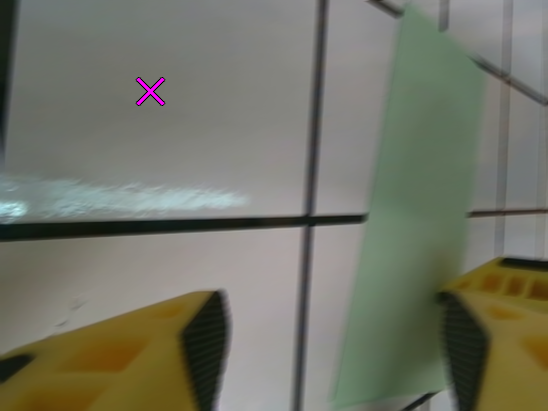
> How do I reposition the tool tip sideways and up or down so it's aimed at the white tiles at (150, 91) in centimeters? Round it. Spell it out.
left five centimetres, then up four centimetres
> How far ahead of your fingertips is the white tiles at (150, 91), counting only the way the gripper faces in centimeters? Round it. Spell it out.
four centimetres
